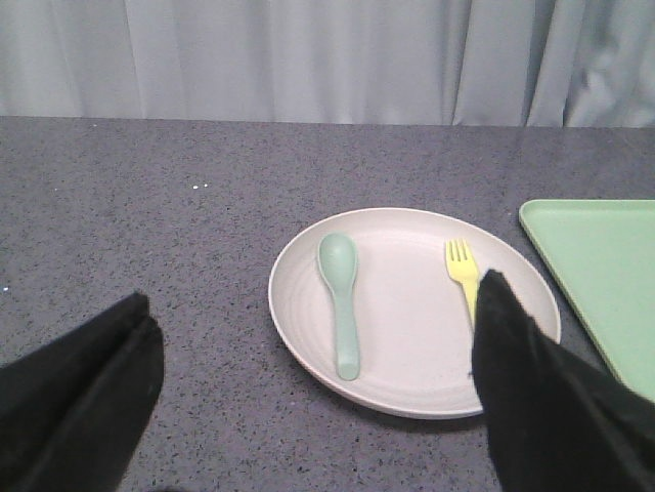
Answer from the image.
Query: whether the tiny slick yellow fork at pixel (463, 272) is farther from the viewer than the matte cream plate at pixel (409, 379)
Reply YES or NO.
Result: YES
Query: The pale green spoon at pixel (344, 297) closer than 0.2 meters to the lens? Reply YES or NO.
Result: NO
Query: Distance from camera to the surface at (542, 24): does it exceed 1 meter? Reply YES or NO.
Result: NO
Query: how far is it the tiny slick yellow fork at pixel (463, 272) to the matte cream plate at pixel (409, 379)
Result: 0.125 meters
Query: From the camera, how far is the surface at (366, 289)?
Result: 0.437 meters
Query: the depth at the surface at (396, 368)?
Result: 0.374 meters
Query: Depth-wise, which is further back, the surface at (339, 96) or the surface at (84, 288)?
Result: the surface at (339, 96)
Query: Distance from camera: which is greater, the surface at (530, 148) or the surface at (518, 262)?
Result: the surface at (530, 148)
